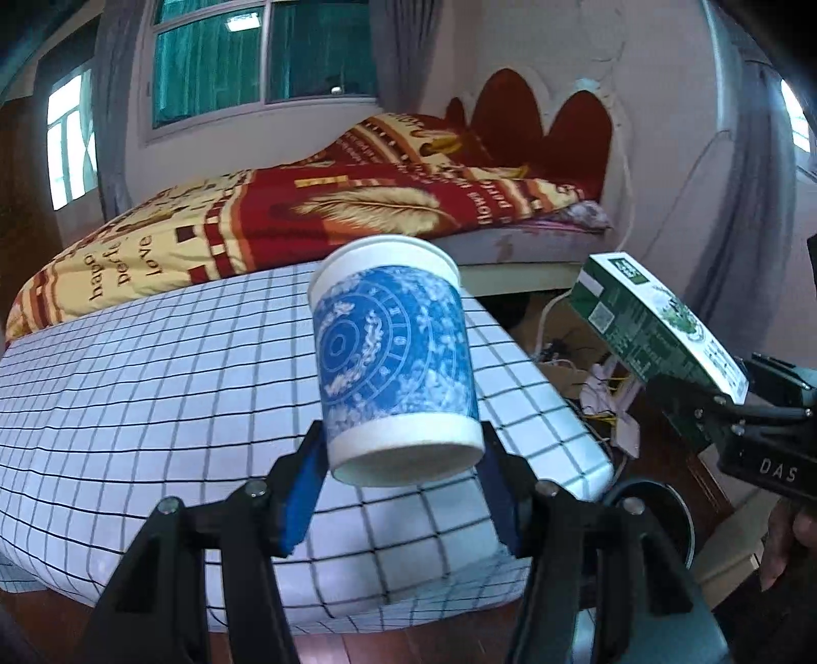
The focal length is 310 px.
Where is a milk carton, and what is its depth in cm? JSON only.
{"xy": [659, 327], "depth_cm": 12.0}
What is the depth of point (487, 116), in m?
1.24
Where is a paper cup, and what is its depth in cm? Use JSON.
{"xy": [393, 353], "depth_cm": 9.2}
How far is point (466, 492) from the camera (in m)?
0.22
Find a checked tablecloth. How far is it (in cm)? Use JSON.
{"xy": [153, 399], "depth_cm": 28.5}
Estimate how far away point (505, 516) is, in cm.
7.2
